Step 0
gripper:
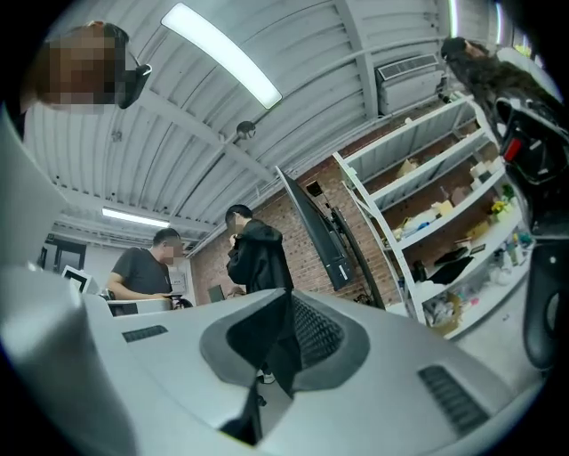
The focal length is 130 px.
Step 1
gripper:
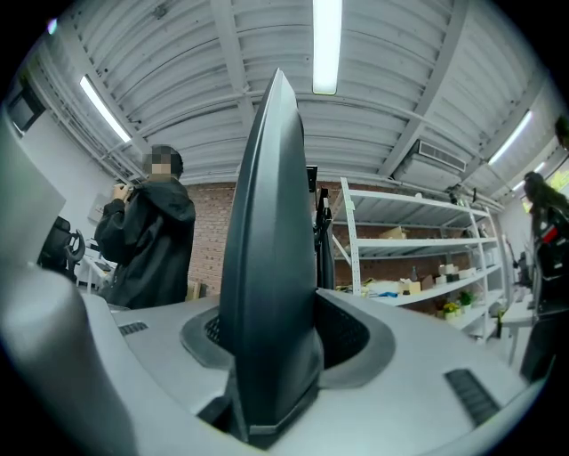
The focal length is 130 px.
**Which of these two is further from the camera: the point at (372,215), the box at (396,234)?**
The point at (372,215)

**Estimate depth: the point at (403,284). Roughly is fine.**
0.8 m

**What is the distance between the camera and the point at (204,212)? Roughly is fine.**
1.8 m

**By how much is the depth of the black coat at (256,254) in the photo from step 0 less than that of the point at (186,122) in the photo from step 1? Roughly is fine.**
0.6 m

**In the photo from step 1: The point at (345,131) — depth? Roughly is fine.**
1.5 m

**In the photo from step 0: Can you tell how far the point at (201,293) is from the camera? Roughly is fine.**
3.1 m

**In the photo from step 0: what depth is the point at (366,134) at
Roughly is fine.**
1.6 m

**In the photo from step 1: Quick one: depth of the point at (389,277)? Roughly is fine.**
1.3 m

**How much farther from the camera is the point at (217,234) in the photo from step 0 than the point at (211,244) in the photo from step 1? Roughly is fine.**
1.4 m

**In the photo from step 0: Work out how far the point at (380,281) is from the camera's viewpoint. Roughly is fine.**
1.3 m

